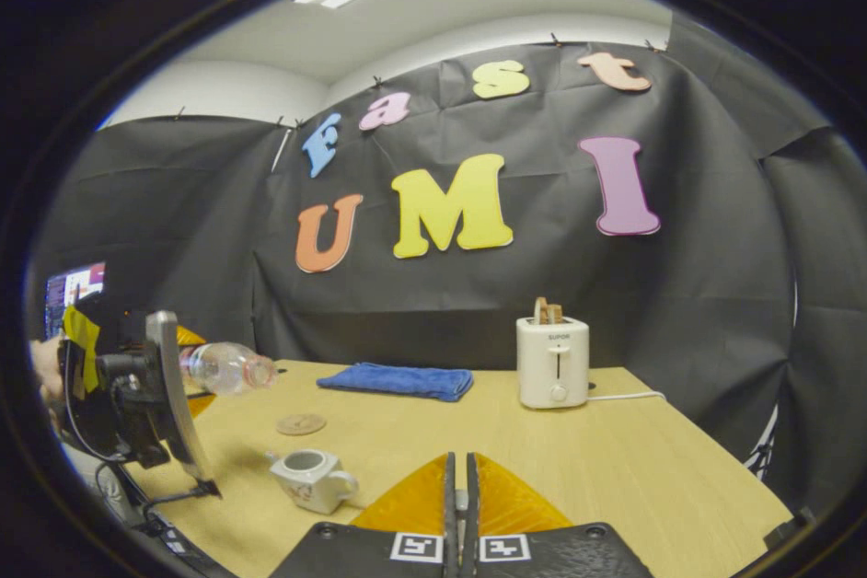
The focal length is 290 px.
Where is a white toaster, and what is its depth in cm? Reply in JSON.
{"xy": [550, 342], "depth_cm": 47.1}
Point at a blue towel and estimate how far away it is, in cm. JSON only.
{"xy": [440, 384], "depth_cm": 61.4}
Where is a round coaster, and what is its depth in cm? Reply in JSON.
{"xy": [297, 425], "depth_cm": 41.6}
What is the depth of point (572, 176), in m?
0.59
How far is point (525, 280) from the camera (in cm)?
68.7
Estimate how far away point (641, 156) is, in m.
0.51
